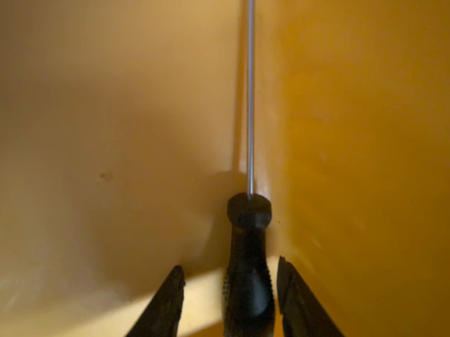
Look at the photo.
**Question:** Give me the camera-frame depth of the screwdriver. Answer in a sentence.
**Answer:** From the viewpoint of this photo, the screwdriver is 8.3cm away.

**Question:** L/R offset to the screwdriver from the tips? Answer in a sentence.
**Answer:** The horizontal offset in the image from the tool tip to the screwdriver is 0.7cm right.

